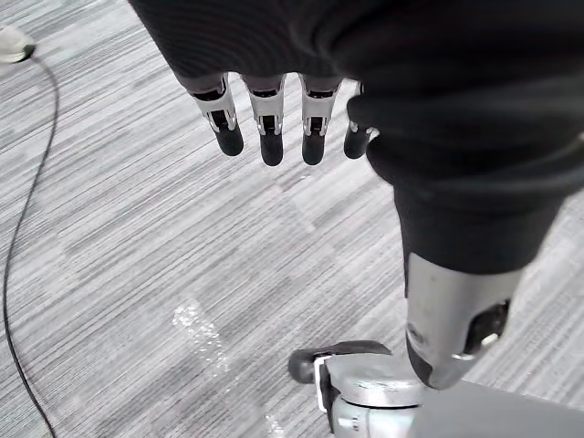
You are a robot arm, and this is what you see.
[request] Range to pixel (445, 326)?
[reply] about 8.6 centimetres
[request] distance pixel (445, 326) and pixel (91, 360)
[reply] about 65.9 centimetres
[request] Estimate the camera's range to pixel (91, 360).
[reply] about 52.2 centimetres
